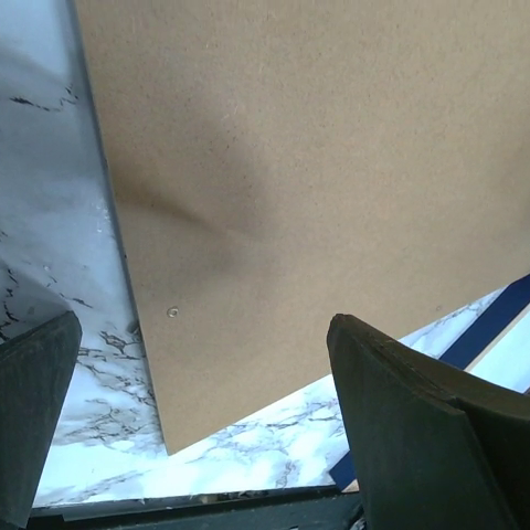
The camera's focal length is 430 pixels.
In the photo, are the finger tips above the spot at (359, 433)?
Yes.
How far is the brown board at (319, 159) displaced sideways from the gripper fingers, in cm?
Should be 4.3 centimetres to the right.
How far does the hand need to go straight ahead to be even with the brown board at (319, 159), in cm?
Looks like 5.6 centimetres.
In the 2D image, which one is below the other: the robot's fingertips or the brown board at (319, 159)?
In the 2D image, the robot's fingertips are below the brown board at (319, 159).
